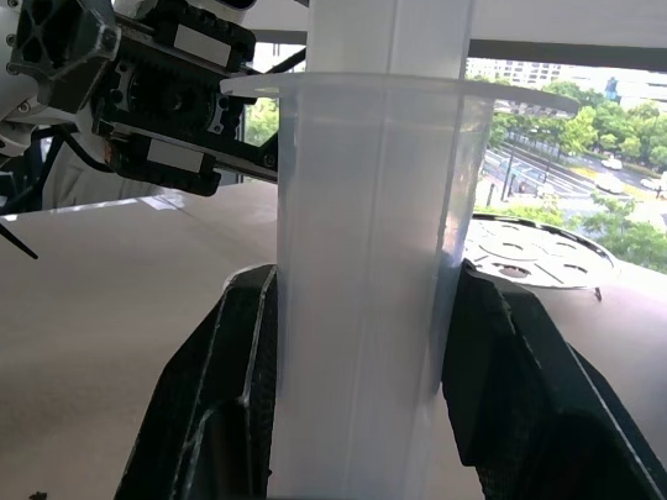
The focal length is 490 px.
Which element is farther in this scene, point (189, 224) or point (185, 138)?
point (189, 224)

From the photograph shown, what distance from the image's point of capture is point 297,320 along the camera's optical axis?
3.45 inches

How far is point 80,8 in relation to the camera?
124mm

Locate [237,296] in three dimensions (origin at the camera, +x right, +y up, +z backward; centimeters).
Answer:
(-1.6, -0.8, -8.0)

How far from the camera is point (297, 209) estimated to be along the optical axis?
0.274 feet

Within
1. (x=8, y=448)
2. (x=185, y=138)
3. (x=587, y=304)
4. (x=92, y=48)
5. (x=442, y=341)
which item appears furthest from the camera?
(x=587, y=304)

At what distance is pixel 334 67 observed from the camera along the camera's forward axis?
0.08 m

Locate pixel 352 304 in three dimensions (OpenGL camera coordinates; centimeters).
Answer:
(0.3, -0.9, -8.5)

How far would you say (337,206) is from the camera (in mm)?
80

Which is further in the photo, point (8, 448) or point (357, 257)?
point (8, 448)

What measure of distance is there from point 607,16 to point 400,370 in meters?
0.76

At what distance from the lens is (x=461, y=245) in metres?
0.09

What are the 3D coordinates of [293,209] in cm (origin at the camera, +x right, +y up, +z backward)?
(-0.7, 0.7, -8.4)

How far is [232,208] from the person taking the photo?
0.65 meters

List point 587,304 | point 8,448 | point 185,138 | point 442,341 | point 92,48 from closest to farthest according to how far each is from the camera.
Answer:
point 442,341, point 92,48, point 185,138, point 8,448, point 587,304

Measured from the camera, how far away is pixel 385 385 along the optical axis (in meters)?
0.09

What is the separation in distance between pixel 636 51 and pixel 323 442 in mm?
758

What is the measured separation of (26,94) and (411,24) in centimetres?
21.4

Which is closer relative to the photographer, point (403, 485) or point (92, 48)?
point (403, 485)

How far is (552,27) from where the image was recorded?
0.72 meters

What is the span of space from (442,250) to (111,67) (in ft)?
0.39

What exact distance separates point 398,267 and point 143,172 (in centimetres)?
11.1

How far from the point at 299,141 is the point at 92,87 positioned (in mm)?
93
